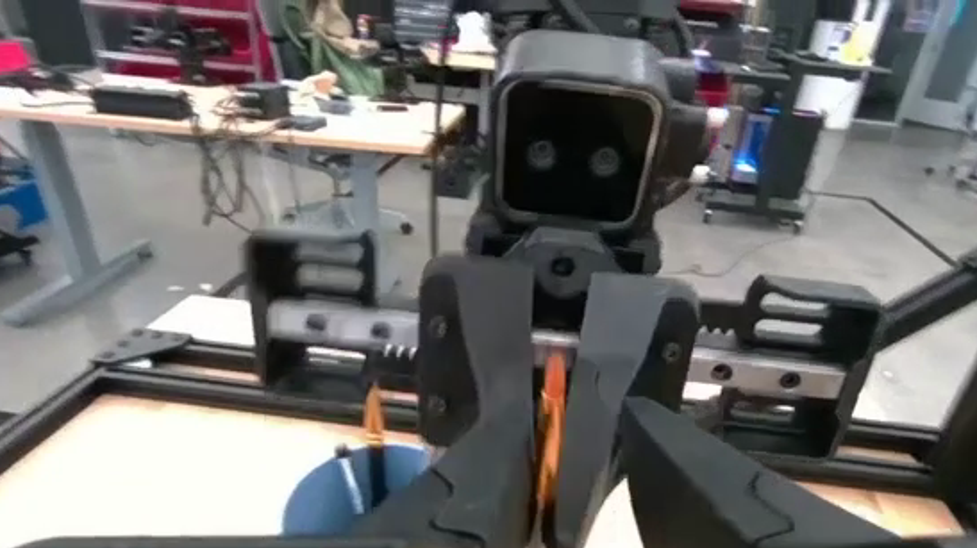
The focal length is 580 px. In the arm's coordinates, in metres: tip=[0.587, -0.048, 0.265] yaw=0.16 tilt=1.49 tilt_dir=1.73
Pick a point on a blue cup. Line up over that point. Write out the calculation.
Blue cup: at (331, 498)
Spot straight below the gripper: (575, 461)
Error right in the image: about -0.094 m
Error up in the image: about 0.128 m (measured parallel to the ground, though from here the point appears below the landing spot)
Image right, in the arm's axes = (cos(yaw), sin(yaw)) = (cos(0.16), sin(0.16)) = (0.987, 0.159)
Image up, in the arm's axes = (-sin(yaw), cos(yaw)) = (-0.159, 0.987)
Move = error right * image right + error up * image up = -0.094 * (0.987, 0.159) + 0.128 * (-0.159, 0.987) = (-0.113, 0.111) m
Goal = tip + move = (0.587, -0.048) + (-0.113, 0.111) = (0.474, 0.063) m
Distance to move = sqrt((-0.113)^2 + 0.111^2) = 0.158 m
Lined up already (within 0.02 m)? 0.158 >= 0.02, so no
